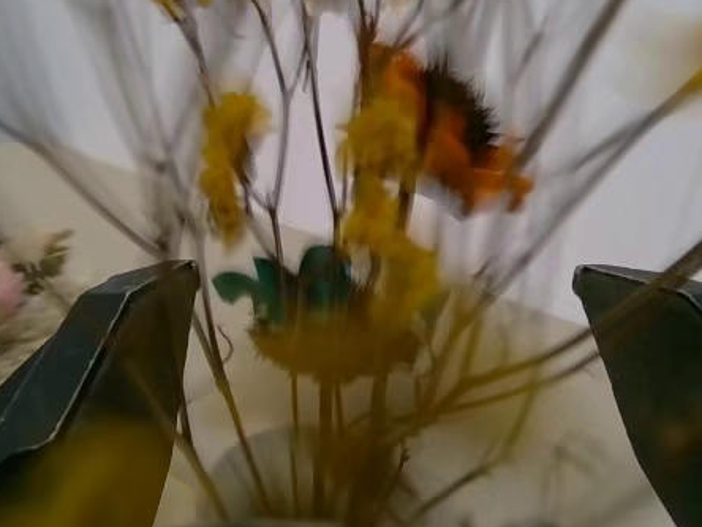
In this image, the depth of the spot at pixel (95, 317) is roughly 7 cm.
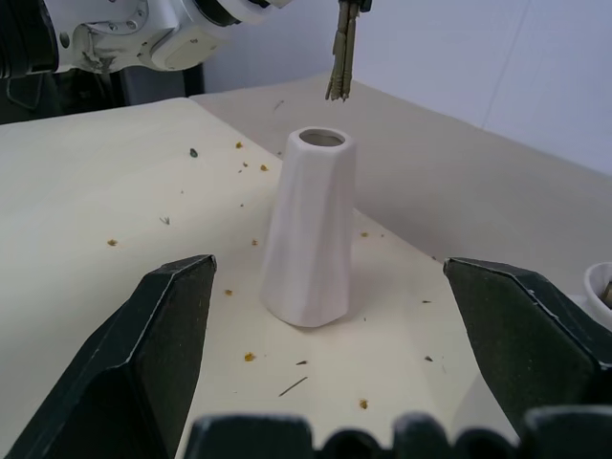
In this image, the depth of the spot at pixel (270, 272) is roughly 29 cm.
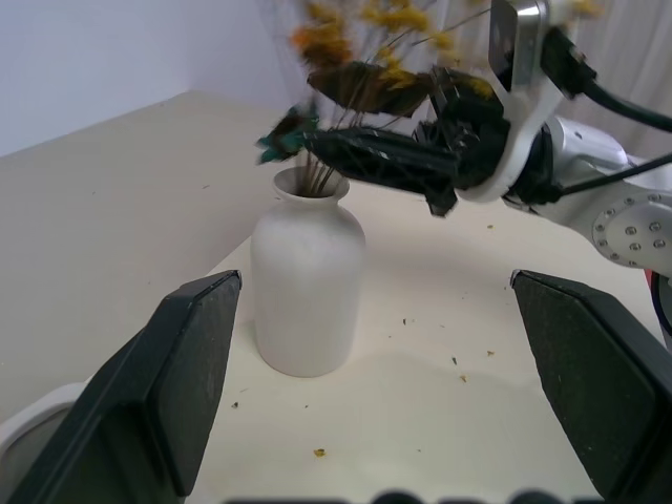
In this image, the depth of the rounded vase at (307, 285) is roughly 25 cm.
